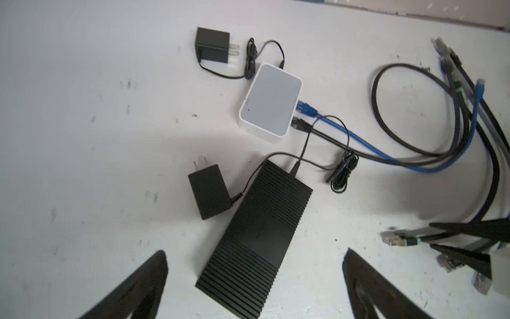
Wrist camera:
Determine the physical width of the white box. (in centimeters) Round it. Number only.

7

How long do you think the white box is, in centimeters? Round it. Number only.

11

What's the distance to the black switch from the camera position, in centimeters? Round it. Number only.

20

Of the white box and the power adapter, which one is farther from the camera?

white box

